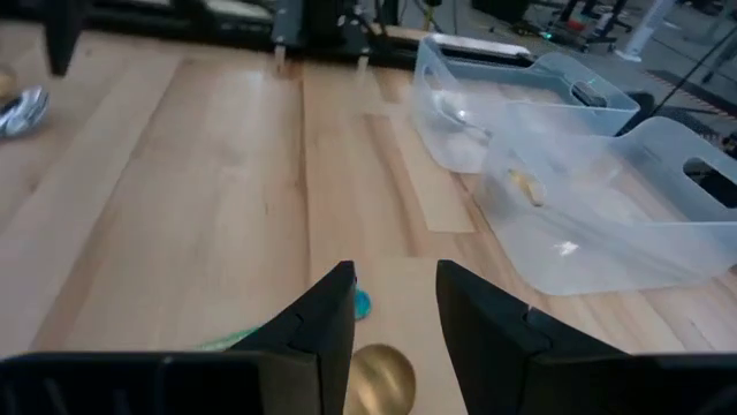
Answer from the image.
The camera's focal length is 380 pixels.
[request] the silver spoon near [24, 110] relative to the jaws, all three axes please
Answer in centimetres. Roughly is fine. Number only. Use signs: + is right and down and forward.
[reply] (-28, -3, +21)
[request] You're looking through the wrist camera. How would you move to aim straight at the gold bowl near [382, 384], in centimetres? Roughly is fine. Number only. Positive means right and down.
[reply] (+0, +9)
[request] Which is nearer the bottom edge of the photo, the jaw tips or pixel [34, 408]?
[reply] pixel [34, 408]
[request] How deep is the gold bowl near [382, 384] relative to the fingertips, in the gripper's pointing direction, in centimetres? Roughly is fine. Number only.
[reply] 5
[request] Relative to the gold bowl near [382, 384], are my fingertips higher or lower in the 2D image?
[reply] higher
